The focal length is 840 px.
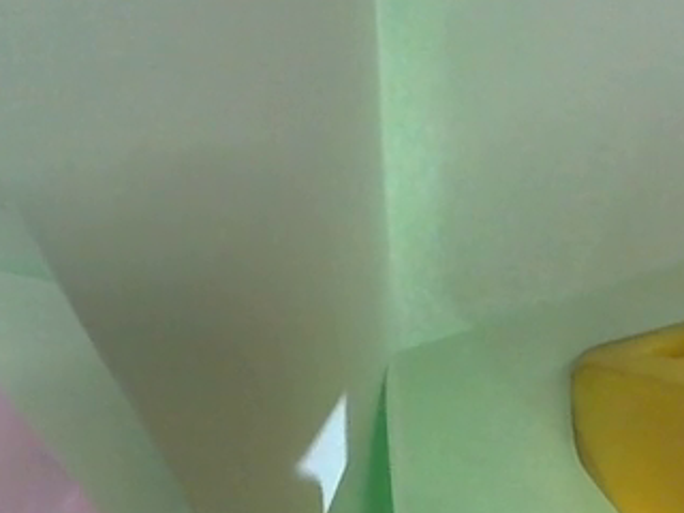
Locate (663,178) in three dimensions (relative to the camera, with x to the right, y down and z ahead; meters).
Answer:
(0.042, -0.010, 0.110)

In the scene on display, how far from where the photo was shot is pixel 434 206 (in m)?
0.10

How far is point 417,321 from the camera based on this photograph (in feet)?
0.35

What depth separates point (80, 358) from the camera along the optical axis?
0.344 feet

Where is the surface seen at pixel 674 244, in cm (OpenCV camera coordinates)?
(4.5, -0.2, 11.2)

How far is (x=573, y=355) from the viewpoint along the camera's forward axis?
0.11 m

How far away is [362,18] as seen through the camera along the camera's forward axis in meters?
0.10

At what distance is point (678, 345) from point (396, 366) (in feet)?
0.11

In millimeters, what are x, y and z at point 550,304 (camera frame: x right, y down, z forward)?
(27, 6, 109)

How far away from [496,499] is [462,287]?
0.097 ft

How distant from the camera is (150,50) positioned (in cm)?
9.5

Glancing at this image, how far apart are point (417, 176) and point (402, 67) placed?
0.01 meters

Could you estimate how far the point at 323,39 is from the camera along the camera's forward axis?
0.320ft

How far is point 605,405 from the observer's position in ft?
0.31

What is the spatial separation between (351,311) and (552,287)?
0.087 feet

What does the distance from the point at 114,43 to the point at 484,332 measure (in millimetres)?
57

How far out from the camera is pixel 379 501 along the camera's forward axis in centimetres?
10.7

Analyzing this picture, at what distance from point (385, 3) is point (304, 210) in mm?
26
